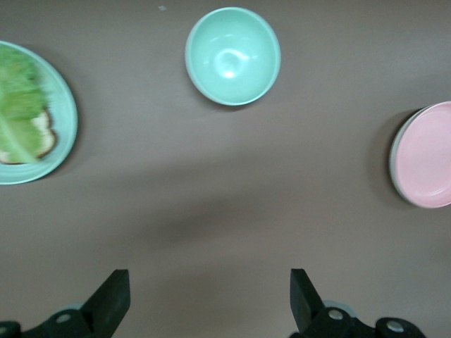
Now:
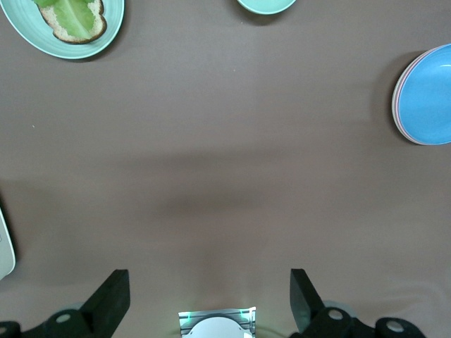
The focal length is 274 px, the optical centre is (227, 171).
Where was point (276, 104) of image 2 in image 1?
[266, 190]
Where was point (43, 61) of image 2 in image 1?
out of view
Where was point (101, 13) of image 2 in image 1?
[49, 127]
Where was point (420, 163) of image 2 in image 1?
[432, 224]
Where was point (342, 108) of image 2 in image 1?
[339, 181]
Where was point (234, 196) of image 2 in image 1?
[233, 298]
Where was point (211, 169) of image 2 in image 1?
[202, 273]
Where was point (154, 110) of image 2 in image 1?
[127, 220]
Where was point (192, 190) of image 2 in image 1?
[184, 300]
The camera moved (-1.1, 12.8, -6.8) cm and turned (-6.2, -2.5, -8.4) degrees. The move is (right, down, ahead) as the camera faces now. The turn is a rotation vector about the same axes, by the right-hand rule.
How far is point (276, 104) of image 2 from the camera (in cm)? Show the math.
Same point in image 1: (266, 190)
Lens distortion: small
Without the rotation = (266, 190) rotated by (6.2, 2.5, 8.4) degrees = (277, 167)
Shift in y = 167 − 104 = 63 px
Pixels from centre = 167 − 171 = -4 px
Depth = (focal length × move down − pixels from centre × move ahead) ÷ shift = (274 × 12.8 − (-4) × (-6.8)) ÷ 63 = (3507.2 − 27.2) ÷ 63 = 3480 ÷ 63 = 55.2 cm
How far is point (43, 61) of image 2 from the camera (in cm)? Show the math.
Same point in image 1: out of view, so can't triangulate
Depth by eye ≈ 49.7 cm
